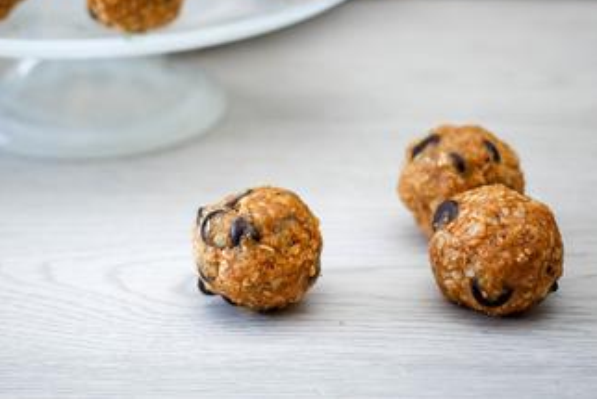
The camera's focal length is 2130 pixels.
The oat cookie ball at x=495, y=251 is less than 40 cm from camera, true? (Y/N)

N

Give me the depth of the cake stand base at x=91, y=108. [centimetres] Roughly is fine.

75

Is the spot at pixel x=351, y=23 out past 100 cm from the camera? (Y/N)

N

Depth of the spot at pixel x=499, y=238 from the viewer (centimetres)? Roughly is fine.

62

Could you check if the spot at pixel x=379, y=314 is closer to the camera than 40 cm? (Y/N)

N

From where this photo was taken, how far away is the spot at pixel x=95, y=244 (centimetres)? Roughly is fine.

67

